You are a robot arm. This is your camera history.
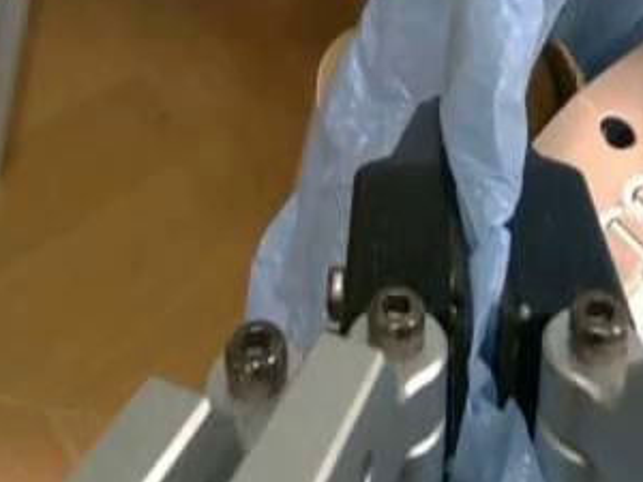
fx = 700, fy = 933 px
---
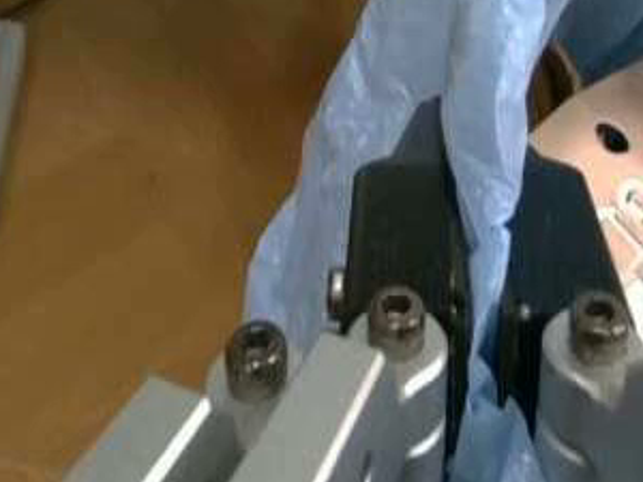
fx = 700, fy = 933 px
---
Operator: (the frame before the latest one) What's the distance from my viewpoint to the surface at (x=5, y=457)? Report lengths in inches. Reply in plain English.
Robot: The camera sees the surface at (x=5, y=457) at a depth of 33.3 inches.
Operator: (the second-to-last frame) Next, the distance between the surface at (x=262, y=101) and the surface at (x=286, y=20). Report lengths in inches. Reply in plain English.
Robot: The 3D distance between the surface at (x=262, y=101) and the surface at (x=286, y=20) comes to 5.7 inches.
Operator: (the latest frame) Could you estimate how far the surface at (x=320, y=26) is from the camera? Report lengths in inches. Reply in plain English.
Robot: The distance between the lens and the surface at (x=320, y=26) is 51.4 inches.
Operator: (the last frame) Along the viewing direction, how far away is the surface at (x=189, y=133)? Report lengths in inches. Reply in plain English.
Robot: The camera's distance to the surface at (x=189, y=133) comes out to 44.4 inches.
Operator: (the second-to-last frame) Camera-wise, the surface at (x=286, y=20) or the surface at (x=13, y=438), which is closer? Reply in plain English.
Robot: Comparing the surface at (x=286, y=20) and the surface at (x=13, y=438), the smaller distance from the camera belongs to the surface at (x=13, y=438).
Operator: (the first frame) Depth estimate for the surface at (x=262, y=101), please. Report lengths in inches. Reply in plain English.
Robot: The z-distance from the camera to the surface at (x=262, y=101) is 44.0 inches.
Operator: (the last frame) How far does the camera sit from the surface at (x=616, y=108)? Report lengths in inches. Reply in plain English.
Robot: From the lens, the surface at (x=616, y=108) is about 5.8 inches away.
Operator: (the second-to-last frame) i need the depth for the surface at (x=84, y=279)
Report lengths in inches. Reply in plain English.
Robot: Looking through the camera, the surface at (x=84, y=279) is about 37.1 inches away.
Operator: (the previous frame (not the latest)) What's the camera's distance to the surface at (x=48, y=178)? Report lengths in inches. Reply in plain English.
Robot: The estimated depth of the surface at (x=48, y=178) from the camera is 38.4 inches.
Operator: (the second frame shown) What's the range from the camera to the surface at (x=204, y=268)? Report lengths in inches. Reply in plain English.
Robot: In camera coordinates, the surface at (x=204, y=268) has a depth of 41.1 inches.
